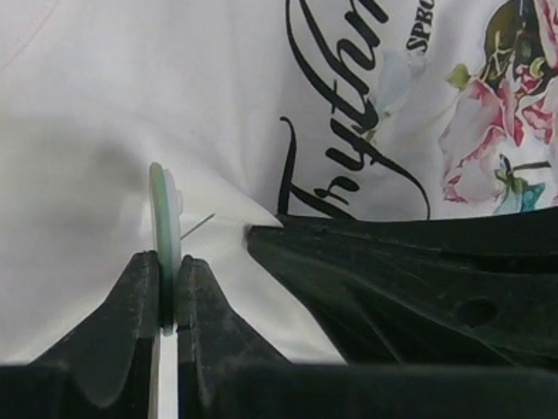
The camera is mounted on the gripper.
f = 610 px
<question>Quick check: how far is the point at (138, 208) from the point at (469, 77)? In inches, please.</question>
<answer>5.4 in or so.</answer>
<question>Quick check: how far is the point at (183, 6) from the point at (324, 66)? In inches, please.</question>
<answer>2.1 in or so.</answer>
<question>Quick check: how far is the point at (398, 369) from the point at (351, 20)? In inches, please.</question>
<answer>7.5 in or so.</answer>
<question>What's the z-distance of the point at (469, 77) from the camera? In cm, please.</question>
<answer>The depth is 24.3 cm.</answer>
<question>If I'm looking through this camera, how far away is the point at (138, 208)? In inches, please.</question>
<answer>Close to 7.0 in.</answer>
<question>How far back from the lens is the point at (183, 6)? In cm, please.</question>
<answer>That's 17.8 cm.</answer>
